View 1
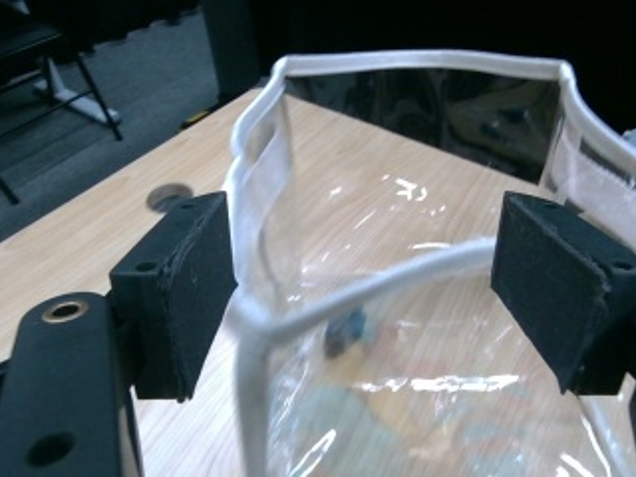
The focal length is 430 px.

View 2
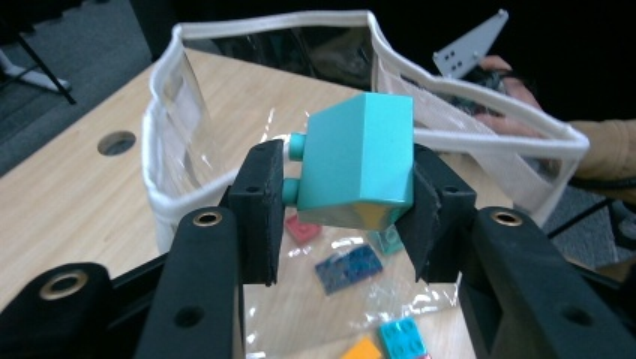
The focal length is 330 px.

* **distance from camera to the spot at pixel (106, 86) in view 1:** 80.3 inches
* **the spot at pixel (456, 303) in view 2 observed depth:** 12.5 inches
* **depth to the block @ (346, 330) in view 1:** 14.0 inches
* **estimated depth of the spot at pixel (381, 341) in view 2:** 11.2 inches
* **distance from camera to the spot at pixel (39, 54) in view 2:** 71.5 inches
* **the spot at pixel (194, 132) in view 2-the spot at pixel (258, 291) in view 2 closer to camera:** The spot at pixel (194, 132) in view 2
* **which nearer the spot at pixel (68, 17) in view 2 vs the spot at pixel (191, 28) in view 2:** The spot at pixel (191, 28) in view 2
